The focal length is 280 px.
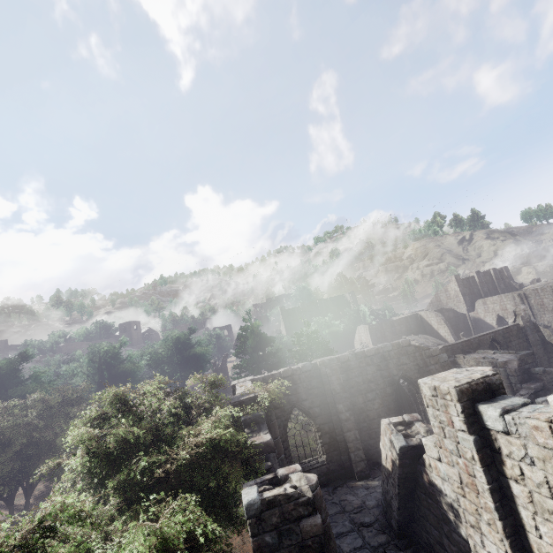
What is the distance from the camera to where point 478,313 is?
47899 millimetres

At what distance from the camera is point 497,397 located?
6.43 m

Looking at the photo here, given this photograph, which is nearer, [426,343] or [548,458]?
[548,458]

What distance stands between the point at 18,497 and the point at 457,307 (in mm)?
63985

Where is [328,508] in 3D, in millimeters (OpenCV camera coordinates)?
(2328, 10540, 12824)

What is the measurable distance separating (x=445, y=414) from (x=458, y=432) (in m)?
0.42

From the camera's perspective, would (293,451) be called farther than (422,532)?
Yes

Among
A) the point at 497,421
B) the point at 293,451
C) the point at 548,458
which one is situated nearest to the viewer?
the point at 548,458

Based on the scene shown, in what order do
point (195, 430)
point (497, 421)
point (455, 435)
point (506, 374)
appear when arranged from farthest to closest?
point (506, 374) > point (195, 430) > point (455, 435) > point (497, 421)

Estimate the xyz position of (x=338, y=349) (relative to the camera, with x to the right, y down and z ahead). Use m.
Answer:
(14.56, 17.35, 66.41)

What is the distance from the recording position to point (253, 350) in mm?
30729

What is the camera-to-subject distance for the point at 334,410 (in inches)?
612

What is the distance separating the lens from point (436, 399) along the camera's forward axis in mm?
7027

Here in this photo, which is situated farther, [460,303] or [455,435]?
[460,303]

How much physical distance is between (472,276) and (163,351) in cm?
5570

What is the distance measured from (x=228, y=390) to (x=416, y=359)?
41.6 meters

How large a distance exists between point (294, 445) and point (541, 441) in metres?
22.6

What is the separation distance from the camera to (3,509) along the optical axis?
23.9 meters

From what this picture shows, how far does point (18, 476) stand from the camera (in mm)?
16844

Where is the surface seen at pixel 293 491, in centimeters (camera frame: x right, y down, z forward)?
(33, 414, 543)

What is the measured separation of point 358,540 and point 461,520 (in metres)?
4.99

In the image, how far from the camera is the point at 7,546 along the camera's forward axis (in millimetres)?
3056

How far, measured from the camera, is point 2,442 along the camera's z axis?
17957mm
